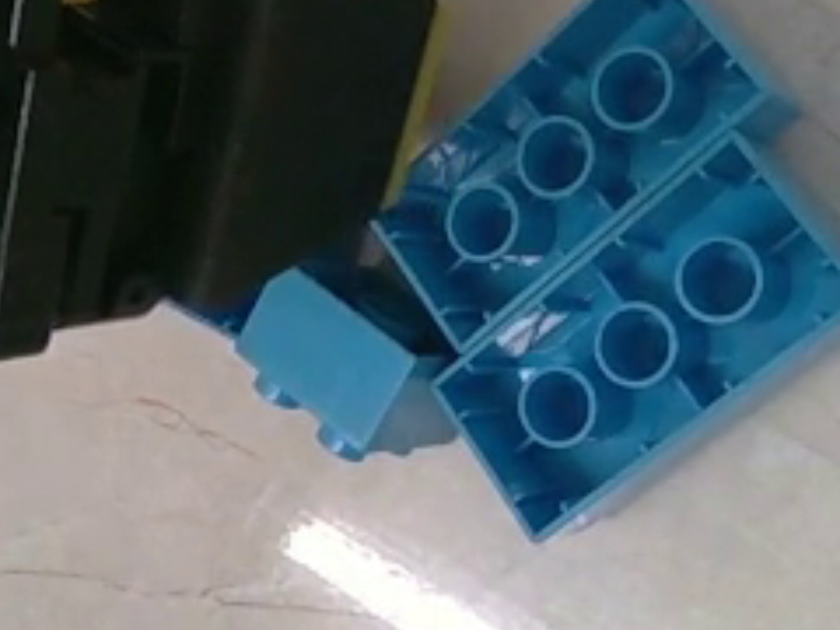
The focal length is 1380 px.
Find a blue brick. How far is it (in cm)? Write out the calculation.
Pixel: (652, 341)
Edge pixels: (488, 470), (818, 210)
Size in pixels = √((818 − 488)² + (470 − 210)²) = 420 px
Actual size ≈ 6.5 cm
Distance = focal length × actual size / size in pixels = 1380 × 6.5 / 420 = 21.4 cm
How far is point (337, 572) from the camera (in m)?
0.26
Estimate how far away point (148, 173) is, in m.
0.19
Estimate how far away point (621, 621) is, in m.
0.23
